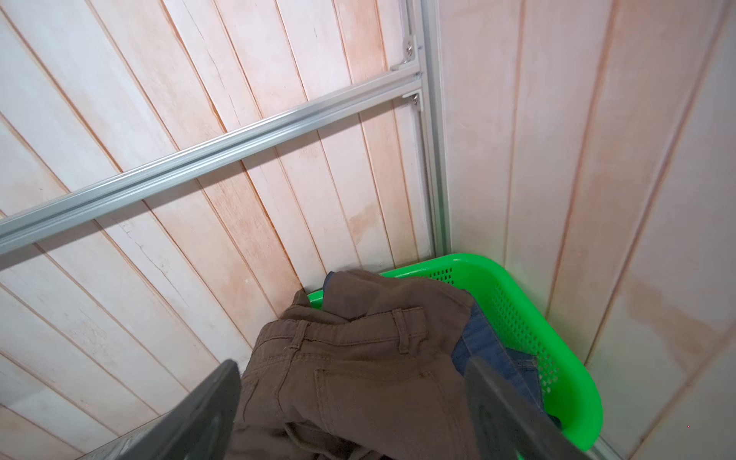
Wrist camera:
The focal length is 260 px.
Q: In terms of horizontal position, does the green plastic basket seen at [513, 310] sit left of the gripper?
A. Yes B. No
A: B
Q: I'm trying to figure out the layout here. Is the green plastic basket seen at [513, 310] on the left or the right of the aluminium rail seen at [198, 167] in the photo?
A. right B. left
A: A
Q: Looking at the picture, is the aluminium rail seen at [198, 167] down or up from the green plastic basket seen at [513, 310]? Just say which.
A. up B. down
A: A
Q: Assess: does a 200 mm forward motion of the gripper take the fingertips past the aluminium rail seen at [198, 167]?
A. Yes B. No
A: B
